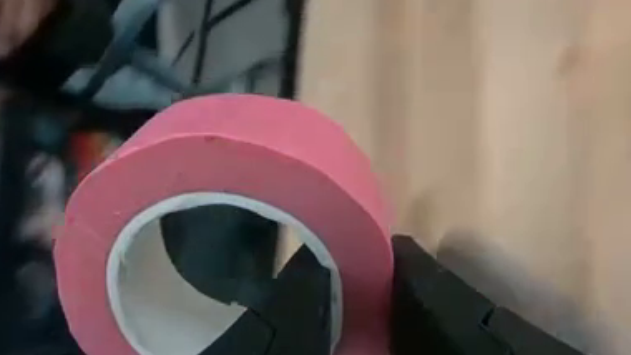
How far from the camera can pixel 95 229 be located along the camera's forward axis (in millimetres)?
94

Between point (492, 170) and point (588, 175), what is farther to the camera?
point (492, 170)

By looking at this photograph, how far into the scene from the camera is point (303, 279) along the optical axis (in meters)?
0.085

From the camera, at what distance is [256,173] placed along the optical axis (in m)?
0.088

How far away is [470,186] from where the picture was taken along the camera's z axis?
0.250 meters

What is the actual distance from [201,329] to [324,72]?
0.259 m

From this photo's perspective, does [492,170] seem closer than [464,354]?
No

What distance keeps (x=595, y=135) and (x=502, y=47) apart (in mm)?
66

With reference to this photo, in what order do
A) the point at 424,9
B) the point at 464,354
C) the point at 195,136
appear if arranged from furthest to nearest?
the point at 424,9, the point at 195,136, the point at 464,354

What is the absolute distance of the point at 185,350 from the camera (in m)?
0.109

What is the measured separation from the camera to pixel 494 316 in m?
0.072

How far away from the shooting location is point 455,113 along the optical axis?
0.267 meters

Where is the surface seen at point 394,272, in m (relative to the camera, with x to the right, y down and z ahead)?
(0.013, 0.016, 0.092)

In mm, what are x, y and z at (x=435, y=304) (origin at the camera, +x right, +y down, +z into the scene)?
(17, 18, 76)

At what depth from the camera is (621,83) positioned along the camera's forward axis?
0.211m

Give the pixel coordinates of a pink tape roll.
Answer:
[221, 254]

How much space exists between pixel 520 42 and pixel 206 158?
206mm

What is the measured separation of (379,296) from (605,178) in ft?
0.499
